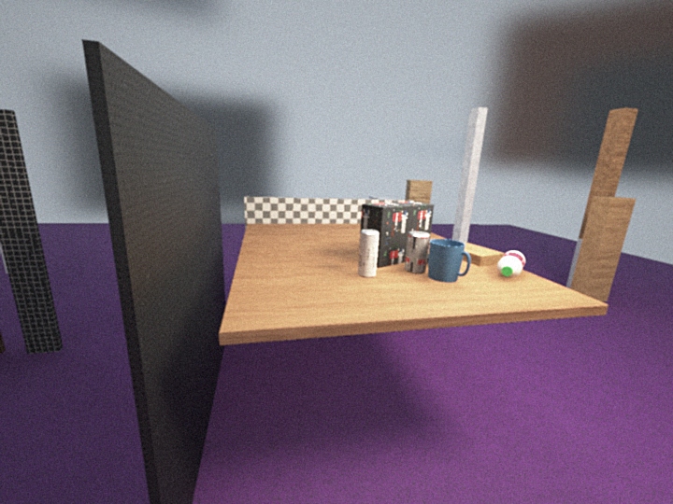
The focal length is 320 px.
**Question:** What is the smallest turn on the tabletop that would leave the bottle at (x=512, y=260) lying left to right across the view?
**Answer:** 55 degrees.

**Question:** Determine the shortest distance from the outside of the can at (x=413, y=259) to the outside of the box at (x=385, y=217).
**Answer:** 4.5 centimetres.

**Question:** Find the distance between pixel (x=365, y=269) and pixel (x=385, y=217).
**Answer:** 18.4 centimetres.

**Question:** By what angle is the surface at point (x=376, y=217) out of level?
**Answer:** 90 degrees.

